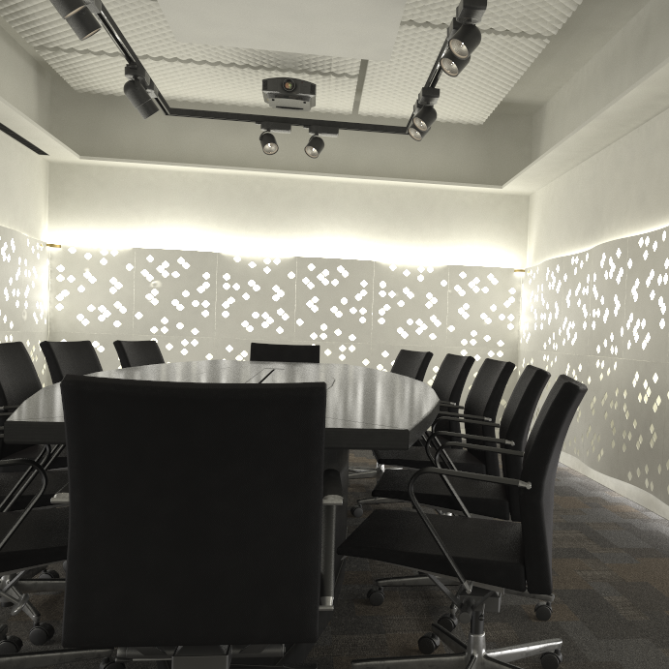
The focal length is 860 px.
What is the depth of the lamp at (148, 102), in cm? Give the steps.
Edge pixels: (136, 82), (155, 113)
Physical size ~ 18.3 cm
Size in pixels = sqrt((155 - 136)**2 + (113 - 82)**2) = 36 px
Distance from the camera = focal length * physical size / size in pixels = 860 * 18.3 / 36 = 437.2 cm
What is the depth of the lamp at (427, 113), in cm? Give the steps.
Edge pixels: (434, 87), (420, 133)
Physical size ~ 24.0 cm
Size in pixels = sqrt((434 - 420)**2 + (133 - 87)**2) = 48 px
Distance from the camera = focal length * physical size / size in pixels = 860 * 24.0 / 48 = 430.0 cm
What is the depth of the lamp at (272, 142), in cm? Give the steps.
Edge pixels: (273, 122), (273, 154)
Physical size ~ 19.4 cm
Size in pixels = 154 - 122 = 32 px
Distance from the camera = focal length * physical size / size in pixels = 860 * 19.4 / 32 = 521.4 cm
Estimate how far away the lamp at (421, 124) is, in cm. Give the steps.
Edge pixels: (431, 104), (416, 141)
Physical size ~ 20.9 cm
Size in pixels = sqrt((431 - 416)**2 + (141 - 104)**2) = 40 px
Distance from the camera = focal length * physical size / size in pixels = 860 * 20.9 / 40 = 449.4 cm
